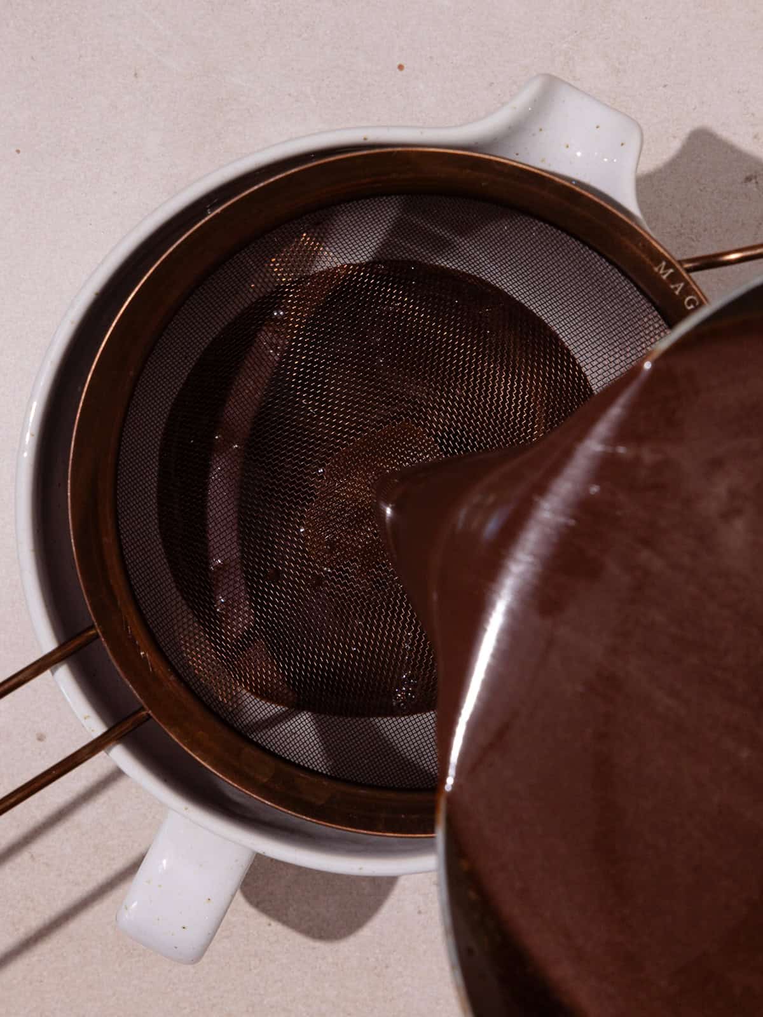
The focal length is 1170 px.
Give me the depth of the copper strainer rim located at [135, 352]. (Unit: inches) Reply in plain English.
Roughly 11.5 in from the viewpoint.
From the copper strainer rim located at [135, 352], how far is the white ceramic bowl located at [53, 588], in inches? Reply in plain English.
I get 2.5 in.
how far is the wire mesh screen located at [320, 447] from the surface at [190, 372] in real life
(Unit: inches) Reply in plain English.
About 1.7 in, straight-line.
